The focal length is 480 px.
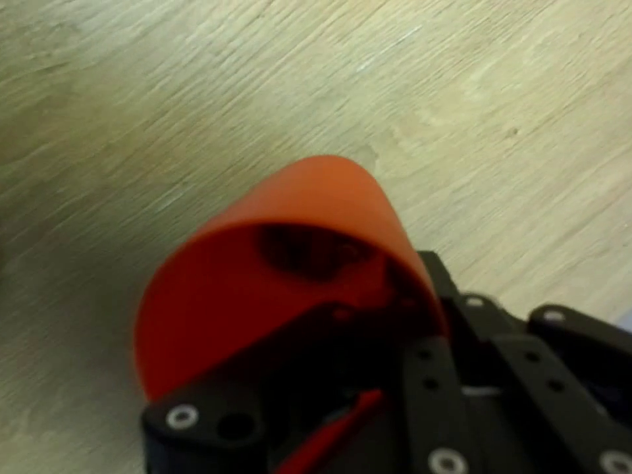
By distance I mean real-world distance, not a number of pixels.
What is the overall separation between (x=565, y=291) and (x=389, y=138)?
24.4cm

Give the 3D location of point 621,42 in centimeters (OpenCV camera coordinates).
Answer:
(20.2, -12.9, 32.1)

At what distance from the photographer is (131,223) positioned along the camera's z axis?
231 mm

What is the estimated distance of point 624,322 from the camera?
0.47 m

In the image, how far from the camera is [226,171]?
24.1 cm

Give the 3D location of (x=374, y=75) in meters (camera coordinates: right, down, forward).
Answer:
(0.031, -0.085, 0.254)

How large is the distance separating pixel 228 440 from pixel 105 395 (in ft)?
0.69

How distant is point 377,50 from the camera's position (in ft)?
0.82

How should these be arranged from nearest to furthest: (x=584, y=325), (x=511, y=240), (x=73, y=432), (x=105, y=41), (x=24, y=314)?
1. (x=584, y=325)
2. (x=105, y=41)
3. (x=24, y=314)
4. (x=73, y=432)
5. (x=511, y=240)

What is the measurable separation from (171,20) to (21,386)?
7.48 inches

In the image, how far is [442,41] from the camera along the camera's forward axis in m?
0.26

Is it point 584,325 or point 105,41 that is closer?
point 584,325

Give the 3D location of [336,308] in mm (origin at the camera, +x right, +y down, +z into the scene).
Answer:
(5, 18, 121)

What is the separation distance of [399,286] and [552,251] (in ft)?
0.95

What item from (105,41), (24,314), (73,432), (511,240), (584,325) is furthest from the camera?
(511,240)

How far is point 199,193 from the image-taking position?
239 millimetres

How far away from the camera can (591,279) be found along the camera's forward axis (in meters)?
0.42

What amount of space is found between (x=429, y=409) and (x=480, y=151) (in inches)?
10.02

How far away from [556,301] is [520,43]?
0.752 ft

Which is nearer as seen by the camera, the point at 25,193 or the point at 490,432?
the point at 490,432

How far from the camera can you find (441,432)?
74mm

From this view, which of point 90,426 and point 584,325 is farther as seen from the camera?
point 90,426

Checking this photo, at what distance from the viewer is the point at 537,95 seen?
1.008 ft
